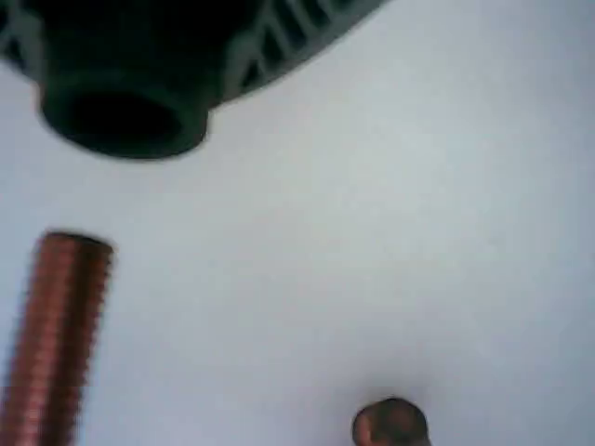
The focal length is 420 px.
The surface at (324, 404) is at a depth of 19 cm.
The actual distance between the surface at (570, 279) and the surface at (382, 387) is close to 11 cm.
As far as I can tell, the surface at (442, 401) is 19 cm from the camera.
The actual distance between the surface at (562, 358) and the surface at (324, 404) is close to 12 cm.
